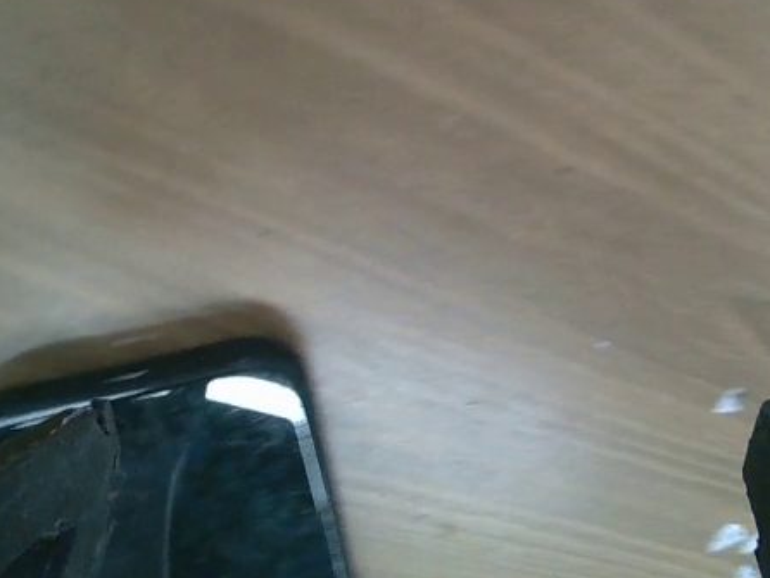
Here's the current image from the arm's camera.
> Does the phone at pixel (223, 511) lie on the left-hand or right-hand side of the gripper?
left
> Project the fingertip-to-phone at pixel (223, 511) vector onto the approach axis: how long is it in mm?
39
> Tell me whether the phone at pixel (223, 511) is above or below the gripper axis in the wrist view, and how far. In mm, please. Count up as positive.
-60
